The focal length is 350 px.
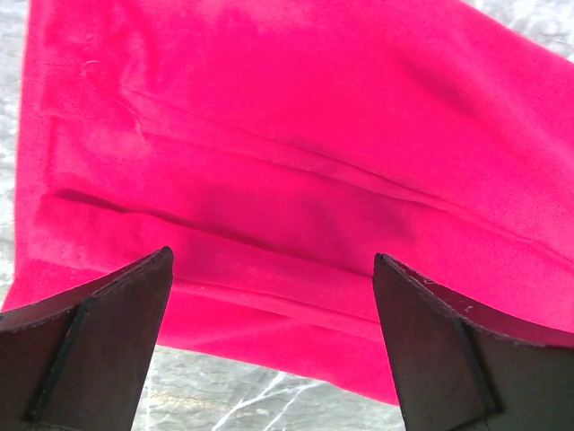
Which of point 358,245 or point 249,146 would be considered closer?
point 249,146

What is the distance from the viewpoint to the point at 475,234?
0.642 feet

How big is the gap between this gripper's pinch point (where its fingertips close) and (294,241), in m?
0.04

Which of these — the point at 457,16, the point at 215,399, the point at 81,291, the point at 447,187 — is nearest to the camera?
the point at 81,291

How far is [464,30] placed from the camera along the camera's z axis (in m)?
0.15

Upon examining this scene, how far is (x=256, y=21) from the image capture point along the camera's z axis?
0.481ft

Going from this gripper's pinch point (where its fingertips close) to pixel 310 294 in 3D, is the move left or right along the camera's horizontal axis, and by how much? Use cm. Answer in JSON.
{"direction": "right", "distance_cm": 2.0}

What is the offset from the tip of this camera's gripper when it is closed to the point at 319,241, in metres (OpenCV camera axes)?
(0.024, -0.005, 0.039)

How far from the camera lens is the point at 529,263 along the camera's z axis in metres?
0.21

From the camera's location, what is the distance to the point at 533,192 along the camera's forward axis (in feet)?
0.60

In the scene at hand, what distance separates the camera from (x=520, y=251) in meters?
0.20

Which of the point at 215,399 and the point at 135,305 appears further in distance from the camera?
the point at 215,399

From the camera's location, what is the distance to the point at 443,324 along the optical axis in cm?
8.2

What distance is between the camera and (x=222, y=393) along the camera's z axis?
225 mm

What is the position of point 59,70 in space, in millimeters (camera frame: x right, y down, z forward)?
(-96, -63, 148)

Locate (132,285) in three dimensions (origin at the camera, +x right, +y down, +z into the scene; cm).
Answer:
(-4.9, 2.2, 11.1)

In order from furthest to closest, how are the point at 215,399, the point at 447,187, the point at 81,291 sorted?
the point at 215,399, the point at 447,187, the point at 81,291

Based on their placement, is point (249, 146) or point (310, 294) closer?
point (249, 146)

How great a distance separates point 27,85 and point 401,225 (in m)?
0.19

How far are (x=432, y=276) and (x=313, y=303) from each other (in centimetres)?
7.1

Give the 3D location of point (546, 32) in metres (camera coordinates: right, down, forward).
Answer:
(0.121, -0.086, 0.161)

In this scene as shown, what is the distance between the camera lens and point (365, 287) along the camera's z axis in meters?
0.20

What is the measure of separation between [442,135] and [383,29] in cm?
5.7

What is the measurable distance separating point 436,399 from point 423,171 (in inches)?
4.67

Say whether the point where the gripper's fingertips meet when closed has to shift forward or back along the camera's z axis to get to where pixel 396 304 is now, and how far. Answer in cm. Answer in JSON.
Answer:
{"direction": "back", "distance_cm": 3.3}

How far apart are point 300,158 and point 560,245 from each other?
0.16 metres

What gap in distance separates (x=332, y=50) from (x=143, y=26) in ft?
0.26
